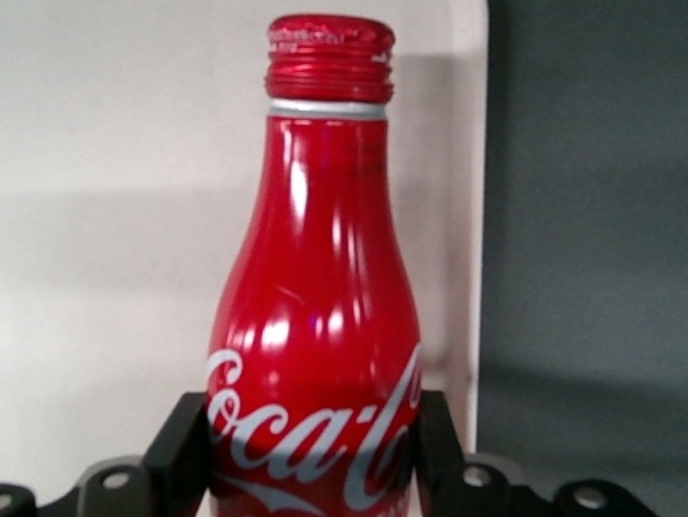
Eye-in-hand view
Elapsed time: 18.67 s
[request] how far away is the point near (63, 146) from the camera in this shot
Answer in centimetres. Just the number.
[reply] 19.8
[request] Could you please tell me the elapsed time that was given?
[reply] 18.67 s
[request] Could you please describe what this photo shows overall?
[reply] A shiny red bottle with white script lettering and a red screw cap is held between two black gripper fingers. Behind it is a pale, off-white surface with a raised edge, and a dark grey-green area fills the right side.
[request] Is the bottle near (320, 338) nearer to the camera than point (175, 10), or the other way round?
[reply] bottle near (320, 338)
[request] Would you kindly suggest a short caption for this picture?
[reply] Red Coca-Cola bottle between gripper fingers
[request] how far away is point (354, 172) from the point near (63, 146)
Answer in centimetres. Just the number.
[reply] 12.1
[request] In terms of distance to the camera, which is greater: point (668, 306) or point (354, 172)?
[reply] point (668, 306)
